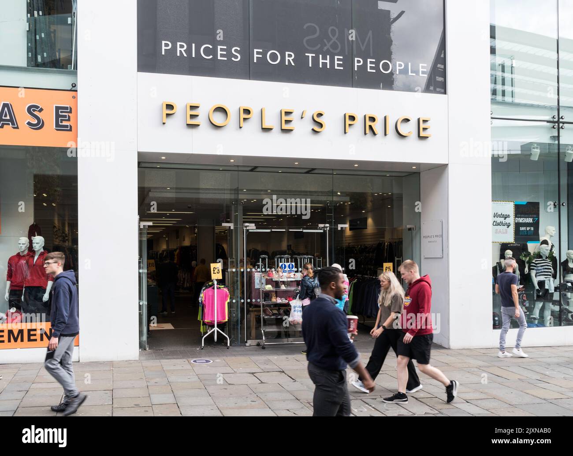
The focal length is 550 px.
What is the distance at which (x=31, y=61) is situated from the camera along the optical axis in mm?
9586

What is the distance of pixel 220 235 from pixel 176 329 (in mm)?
2807

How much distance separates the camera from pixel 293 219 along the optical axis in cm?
1175

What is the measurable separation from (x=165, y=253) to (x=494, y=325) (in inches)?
365

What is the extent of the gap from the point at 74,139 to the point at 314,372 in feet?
23.1

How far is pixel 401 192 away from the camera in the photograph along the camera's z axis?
1262cm

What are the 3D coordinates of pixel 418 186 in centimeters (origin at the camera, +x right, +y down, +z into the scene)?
(299, -94, 1244)

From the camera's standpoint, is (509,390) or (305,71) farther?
(305,71)

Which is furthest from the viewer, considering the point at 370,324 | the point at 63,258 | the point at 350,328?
the point at 370,324

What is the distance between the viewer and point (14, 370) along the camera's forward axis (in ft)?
28.3

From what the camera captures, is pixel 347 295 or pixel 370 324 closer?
pixel 347 295

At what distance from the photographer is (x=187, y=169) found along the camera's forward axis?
11.1 metres

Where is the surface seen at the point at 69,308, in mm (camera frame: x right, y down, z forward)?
(-2539, 940, 6449)

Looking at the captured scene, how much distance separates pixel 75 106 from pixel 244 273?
453 centimetres

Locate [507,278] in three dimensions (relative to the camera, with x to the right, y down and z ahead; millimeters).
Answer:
(4199, 954, 10453)

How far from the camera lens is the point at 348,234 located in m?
12.1

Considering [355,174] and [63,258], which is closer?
[63,258]

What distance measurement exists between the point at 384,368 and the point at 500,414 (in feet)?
9.17

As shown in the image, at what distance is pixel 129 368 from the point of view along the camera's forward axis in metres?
8.92

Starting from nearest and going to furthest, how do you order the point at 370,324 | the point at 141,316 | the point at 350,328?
the point at 350,328
the point at 141,316
the point at 370,324

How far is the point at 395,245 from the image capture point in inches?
495

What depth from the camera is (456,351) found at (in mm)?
10938

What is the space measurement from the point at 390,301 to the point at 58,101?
6581 millimetres
